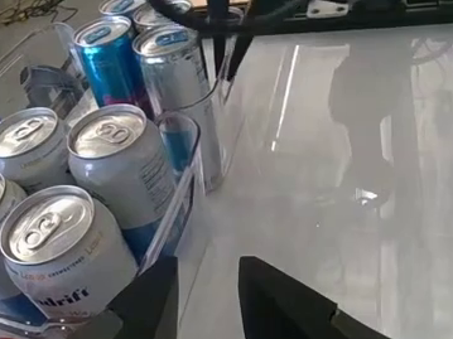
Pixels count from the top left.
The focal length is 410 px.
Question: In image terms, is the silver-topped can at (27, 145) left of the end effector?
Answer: Yes

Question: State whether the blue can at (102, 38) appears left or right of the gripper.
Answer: The answer is left.

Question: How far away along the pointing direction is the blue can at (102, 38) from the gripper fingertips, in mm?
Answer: 271 millimetres ahead.

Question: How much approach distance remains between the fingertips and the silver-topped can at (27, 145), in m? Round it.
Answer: Around 0.18 metres to go.

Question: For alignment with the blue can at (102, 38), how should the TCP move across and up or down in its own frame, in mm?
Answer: It's 73 millimetres to the left and 71 millimetres up in the gripper's frame.

